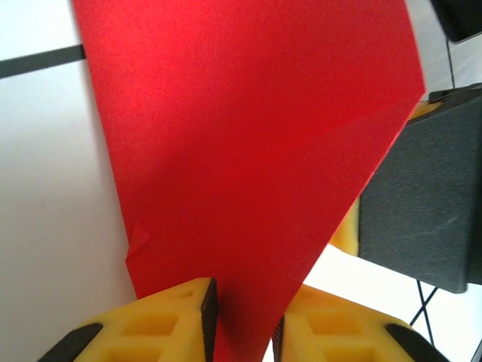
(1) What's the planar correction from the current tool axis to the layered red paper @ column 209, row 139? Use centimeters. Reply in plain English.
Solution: The sideways and vertical offset from the gripper's axis to the layered red paper @ column 209, row 139 is 1.2 cm to the left and 4.0 cm up.
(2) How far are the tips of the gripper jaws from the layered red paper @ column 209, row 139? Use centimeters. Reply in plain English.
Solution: The layered red paper is located 5.0 cm from the end effector's fingertips.
